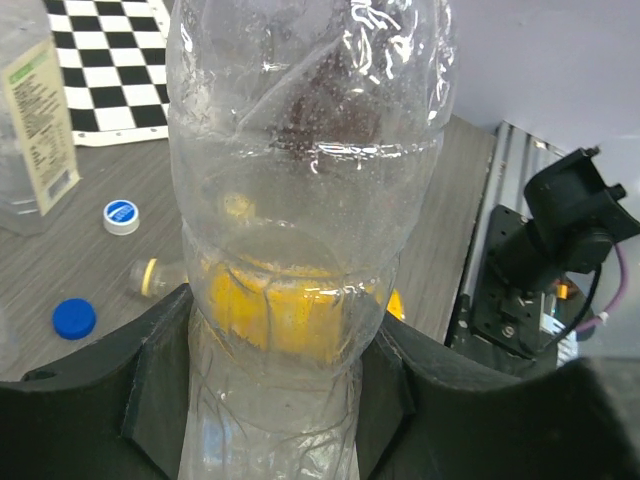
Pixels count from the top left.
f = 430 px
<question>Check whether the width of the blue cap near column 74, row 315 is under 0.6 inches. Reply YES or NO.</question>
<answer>NO</answer>
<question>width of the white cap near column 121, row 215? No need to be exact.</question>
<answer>1 inch</answer>
